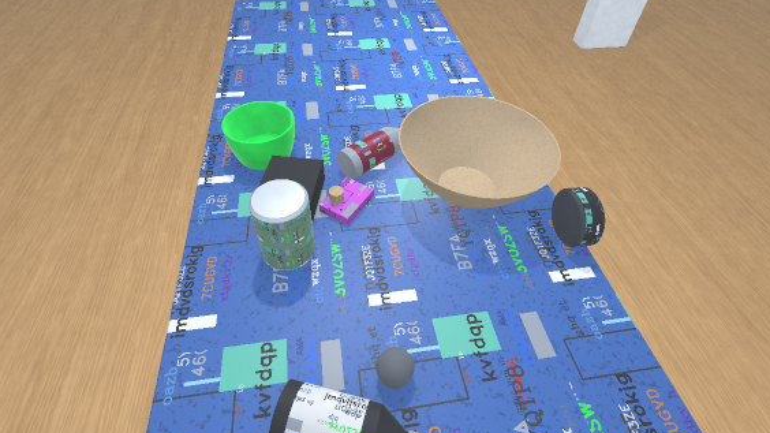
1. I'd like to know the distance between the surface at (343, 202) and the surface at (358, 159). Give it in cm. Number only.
7.8
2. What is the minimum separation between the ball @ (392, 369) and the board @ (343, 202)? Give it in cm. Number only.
20.7
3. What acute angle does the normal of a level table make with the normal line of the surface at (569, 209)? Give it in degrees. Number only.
90
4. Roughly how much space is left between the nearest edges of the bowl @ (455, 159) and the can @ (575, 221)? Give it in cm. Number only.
3.1
